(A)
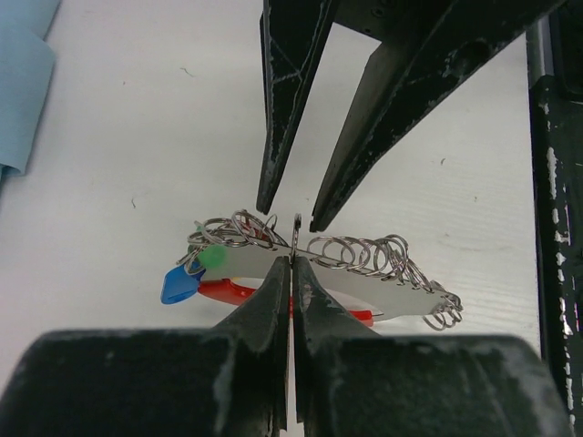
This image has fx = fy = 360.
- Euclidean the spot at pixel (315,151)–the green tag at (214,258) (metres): 0.157
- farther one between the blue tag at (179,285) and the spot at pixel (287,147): blue tag at (179,285)
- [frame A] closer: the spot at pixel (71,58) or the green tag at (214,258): green tag at (214,258)
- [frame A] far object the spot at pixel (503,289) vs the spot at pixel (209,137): spot at pixel (209,137)
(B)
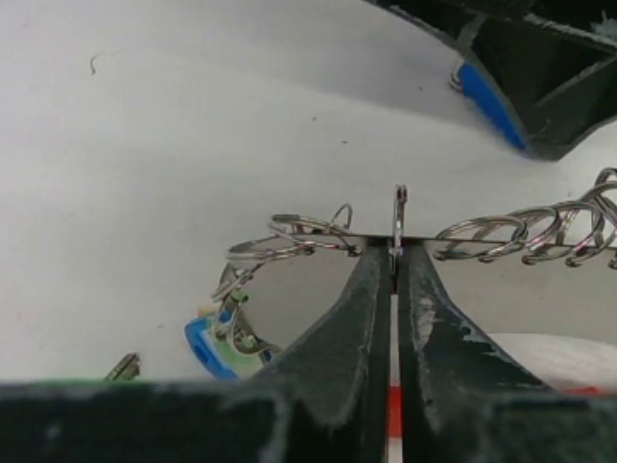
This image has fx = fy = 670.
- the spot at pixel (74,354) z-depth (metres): 0.236
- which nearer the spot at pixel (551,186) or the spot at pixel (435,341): spot at pixel (435,341)
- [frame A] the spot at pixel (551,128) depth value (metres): 0.292
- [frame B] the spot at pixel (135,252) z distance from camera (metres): 0.247
